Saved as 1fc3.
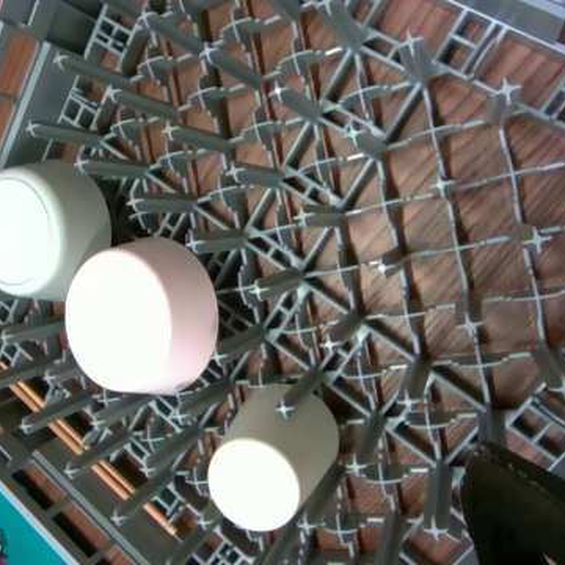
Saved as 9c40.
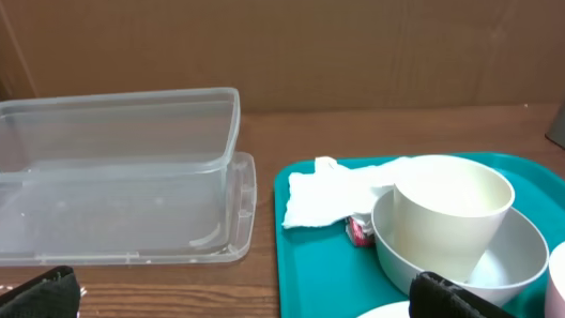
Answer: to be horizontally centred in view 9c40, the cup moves left.
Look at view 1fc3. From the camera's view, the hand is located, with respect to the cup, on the right.
